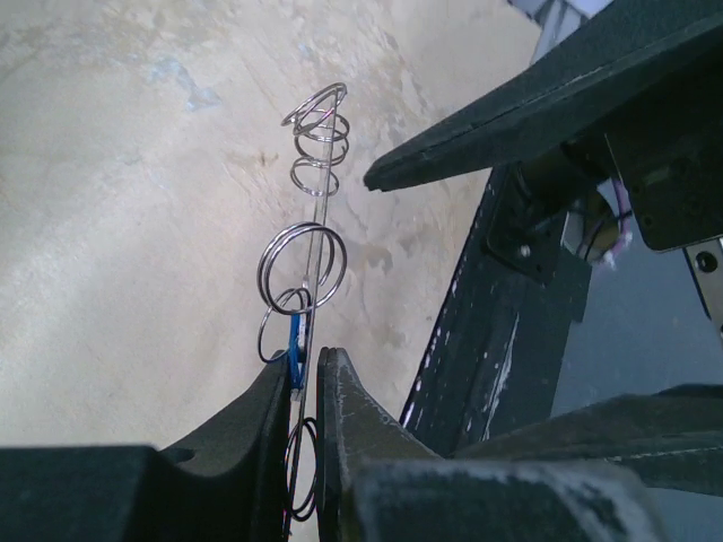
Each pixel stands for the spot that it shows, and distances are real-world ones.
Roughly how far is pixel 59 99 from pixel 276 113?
0.515ft

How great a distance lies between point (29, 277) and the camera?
0.284 m

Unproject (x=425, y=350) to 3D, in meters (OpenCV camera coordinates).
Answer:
(0.048, 0.061, 0.373)

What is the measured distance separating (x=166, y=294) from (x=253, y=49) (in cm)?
22.9

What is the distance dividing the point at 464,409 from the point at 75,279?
11.13 inches

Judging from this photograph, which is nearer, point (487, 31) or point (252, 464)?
point (252, 464)

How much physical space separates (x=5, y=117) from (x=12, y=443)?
21.0 centimetres

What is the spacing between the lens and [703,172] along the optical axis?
12.6 centimetres

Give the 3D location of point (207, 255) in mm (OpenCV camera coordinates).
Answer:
(-107, -11, 332)

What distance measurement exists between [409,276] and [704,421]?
300 millimetres

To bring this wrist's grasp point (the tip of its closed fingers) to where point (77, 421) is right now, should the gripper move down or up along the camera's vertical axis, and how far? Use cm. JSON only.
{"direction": "down", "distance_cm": 6.1}

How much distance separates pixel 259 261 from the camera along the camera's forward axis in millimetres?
339

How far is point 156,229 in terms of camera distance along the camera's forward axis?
0.325m

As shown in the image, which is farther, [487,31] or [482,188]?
[487,31]

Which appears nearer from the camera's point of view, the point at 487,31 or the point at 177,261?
the point at 177,261

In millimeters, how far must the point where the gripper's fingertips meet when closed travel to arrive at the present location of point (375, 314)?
221

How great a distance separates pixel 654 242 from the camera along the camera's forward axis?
0.143 m

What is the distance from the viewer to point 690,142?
0.413 feet

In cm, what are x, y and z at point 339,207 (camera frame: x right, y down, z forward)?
(-1.8, -5.1, 38.7)

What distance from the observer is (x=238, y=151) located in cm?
37.0

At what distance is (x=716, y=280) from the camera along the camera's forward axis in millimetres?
135

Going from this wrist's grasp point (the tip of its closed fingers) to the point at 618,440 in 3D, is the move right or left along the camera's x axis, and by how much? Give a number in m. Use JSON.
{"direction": "right", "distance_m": 0.065}

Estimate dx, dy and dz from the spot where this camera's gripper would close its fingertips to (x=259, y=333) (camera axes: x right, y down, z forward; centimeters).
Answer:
(-5.5, 1.7, 17.9)

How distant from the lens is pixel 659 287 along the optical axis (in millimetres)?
487

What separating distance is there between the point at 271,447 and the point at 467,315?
33.3 cm

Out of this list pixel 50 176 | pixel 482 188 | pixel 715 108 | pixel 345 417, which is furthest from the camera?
pixel 482 188

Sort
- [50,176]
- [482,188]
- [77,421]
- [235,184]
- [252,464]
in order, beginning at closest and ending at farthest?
1. [252,464]
2. [77,421]
3. [50,176]
4. [235,184]
5. [482,188]
